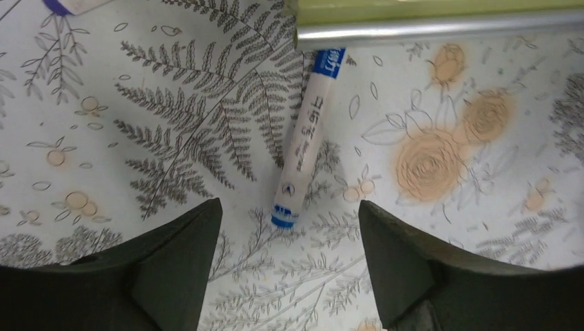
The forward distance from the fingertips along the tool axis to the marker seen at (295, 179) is 1.3 cm.
